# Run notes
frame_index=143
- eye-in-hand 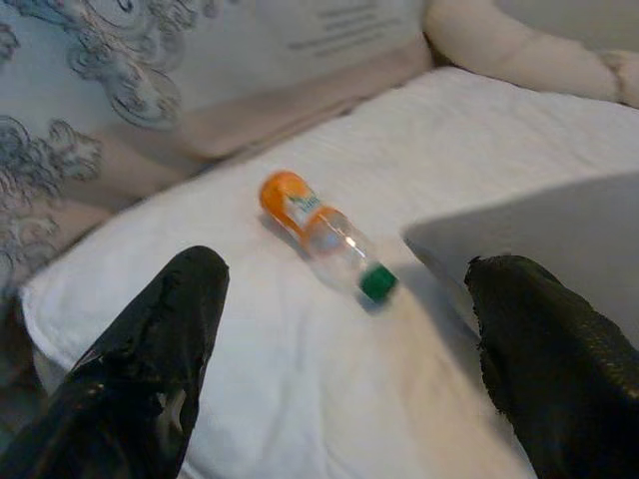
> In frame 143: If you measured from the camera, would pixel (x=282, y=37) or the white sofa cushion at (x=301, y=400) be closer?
It's the white sofa cushion at (x=301, y=400).
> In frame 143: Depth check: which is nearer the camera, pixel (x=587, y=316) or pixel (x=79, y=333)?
That would be pixel (x=587, y=316).
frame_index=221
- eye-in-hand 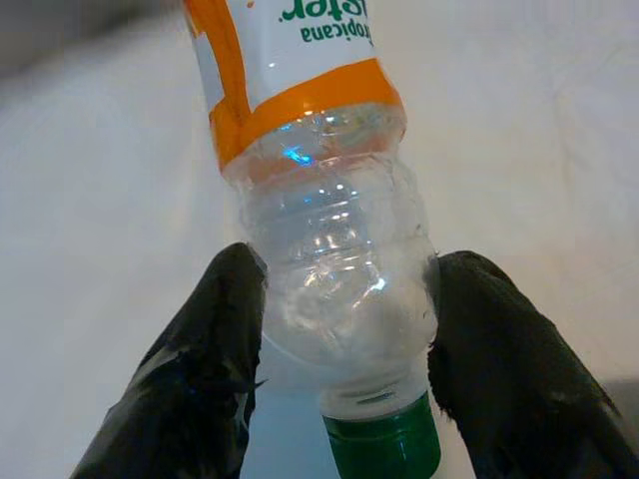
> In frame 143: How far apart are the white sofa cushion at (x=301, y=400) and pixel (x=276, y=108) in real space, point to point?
It comes to 49.4 cm.
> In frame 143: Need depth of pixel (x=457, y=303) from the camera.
The camera is 35.0 cm from pixel (x=457, y=303).
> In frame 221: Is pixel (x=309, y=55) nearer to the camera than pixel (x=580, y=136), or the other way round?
Pixel (x=309, y=55) is closer to the camera.
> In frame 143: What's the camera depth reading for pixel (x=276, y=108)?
The camera is 66.9 cm from pixel (x=276, y=108).
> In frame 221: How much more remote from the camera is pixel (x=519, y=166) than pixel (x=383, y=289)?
I'd say 12.9 cm.
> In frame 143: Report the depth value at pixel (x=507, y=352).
About 8.3 cm.
